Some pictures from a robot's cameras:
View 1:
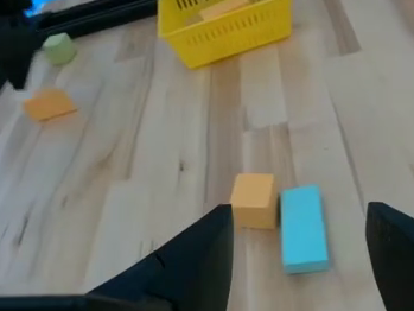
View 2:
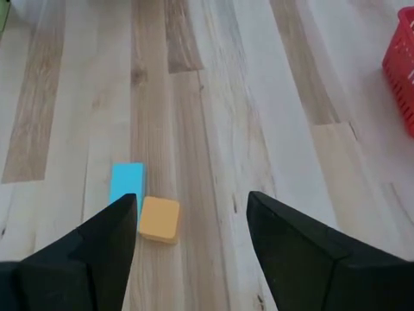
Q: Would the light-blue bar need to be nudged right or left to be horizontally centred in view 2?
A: right
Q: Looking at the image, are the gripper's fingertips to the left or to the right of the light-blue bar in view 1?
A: left
